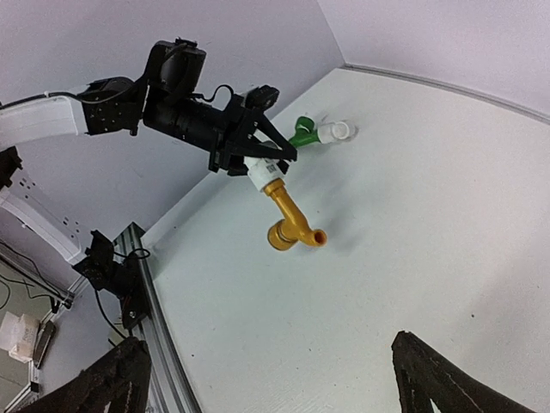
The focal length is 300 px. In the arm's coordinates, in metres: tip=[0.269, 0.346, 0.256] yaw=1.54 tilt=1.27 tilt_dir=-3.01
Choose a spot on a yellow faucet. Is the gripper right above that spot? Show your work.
Yellow faucet: at (290, 230)
Where the gripper would land: (381, 401)
Offset right in the image ≈ -0.059 m
Offset up in the image ≈ 0.203 m
Image right, in the arm's axes = (cos(yaw), sin(yaw)) = (cos(1.54), sin(1.54)) = (0.031, 1.000)
Image up, in the arm's axes = (-sin(yaw), cos(yaw)) = (-1.000, 0.031)
Move = offset right × image right + offset up × image up = -0.059 × (0.031, 1.000) + 0.203 × (-1.000, 0.031) = (-0.205, -0.053) m
Goal = tip + move = (0.269, 0.346) + (-0.205, -0.053) = (0.064, 0.293) m
Distance to move = √((-0.205)² + (-0.053)²) = 0.212 m
Lined up (within 0.02 m)? 0.212 ≥ 0.02, so no
